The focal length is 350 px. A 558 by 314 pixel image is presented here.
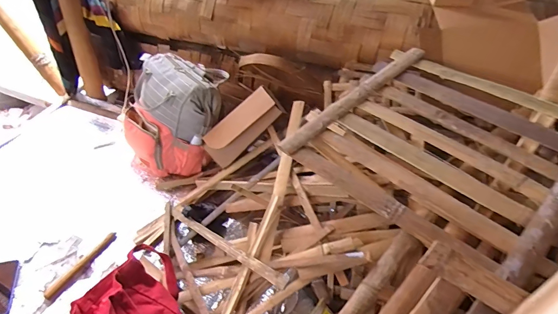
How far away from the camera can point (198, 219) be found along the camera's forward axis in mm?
942

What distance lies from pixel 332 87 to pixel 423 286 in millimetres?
696

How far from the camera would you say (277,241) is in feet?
2.792

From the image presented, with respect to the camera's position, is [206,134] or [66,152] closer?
[206,134]

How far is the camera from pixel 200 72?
3.693ft

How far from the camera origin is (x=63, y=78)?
150.3cm

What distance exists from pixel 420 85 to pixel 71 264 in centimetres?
104.6

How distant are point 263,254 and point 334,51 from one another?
2.404 ft

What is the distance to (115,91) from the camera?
5.297 feet

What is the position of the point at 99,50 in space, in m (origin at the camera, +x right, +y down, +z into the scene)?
(-0.780, -0.460, 1.443)

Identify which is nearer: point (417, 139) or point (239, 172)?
point (417, 139)

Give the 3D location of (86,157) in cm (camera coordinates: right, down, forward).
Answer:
(-73.6, 0.2, 125.7)

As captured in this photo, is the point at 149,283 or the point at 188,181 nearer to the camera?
the point at 149,283

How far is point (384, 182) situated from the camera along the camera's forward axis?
84.4 cm

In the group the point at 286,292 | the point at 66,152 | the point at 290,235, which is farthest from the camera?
the point at 66,152

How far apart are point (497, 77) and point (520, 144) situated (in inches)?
16.46

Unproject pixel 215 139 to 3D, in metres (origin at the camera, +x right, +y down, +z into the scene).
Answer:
(-0.201, -0.055, 1.076)

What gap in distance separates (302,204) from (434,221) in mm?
286

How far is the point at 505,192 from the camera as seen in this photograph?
2.569 feet

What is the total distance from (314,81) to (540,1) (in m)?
0.648

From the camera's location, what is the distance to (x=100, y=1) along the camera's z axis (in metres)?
1.313

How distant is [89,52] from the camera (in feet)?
4.760

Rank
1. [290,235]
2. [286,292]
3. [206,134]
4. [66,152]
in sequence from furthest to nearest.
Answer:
[66,152], [206,134], [290,235], [286,292]
